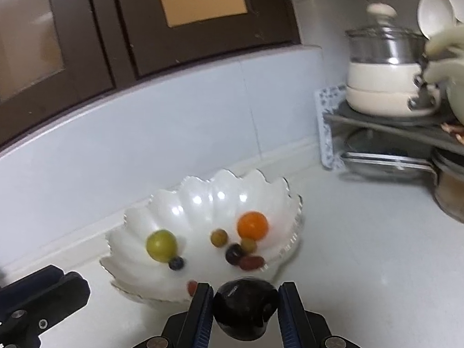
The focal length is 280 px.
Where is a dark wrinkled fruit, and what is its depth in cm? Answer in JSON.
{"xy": [245, 303], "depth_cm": 10.9}
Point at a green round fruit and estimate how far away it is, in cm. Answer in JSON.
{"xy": [161, 245], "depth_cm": 39.1}
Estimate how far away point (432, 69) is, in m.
0.281
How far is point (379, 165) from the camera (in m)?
0.422
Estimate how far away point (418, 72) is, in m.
0.331
